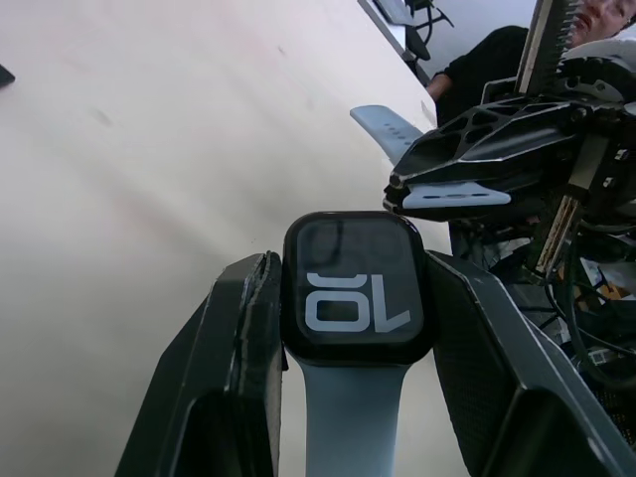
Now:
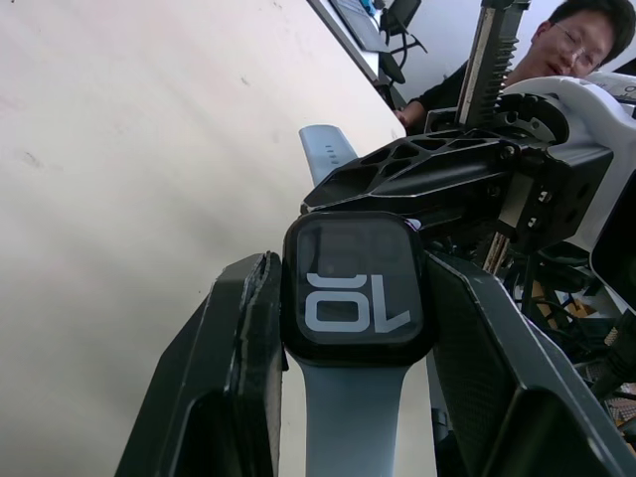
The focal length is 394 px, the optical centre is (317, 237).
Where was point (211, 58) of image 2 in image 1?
[248, 28]
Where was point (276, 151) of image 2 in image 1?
[314, 121]
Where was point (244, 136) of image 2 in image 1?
[283, 106]
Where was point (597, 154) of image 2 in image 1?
out of view
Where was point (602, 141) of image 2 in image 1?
out of view
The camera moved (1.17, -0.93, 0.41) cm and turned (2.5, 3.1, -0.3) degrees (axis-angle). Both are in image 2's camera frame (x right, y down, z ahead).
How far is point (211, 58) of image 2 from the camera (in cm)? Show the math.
Same point in image 1: (248, 28)
Lens distortion: small
Corrected for the turn = (248, 28) rotated by (-2.5, -3.1, 0.3) degrees = (229, 47)
Shift in x = 229 - 211 = 18 px
Pixels from centre = 229 - 317 = -88 px
Depth = (focal length * move right - pixels from centre * move ahead) / shift = (394 * 1.17 - (-88) * 0.41) / 18 = (460.98 - (-36.08)) / 18 = 497.06 / 18 = 27.6 cm
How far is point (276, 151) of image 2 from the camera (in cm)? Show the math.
Same point in image 1: (314, 121)
Lens distortion: small
Corrected for the turn = (314, 121) rotated by (-2.5, -3.1, 0.3) degrees = (293, 139)
Shift in x = 293 - 276 = 17 px
Pixels from centre = 293 - 317 = -24 px
Depth = (focal length * move right - pixels from centre * move ahead) / shift = (394 * 1.17 - (-24) * 0.41) / 17 = (460.98 - (-9.84)) / 17 = 470.82 / 17 = 27.7 cm
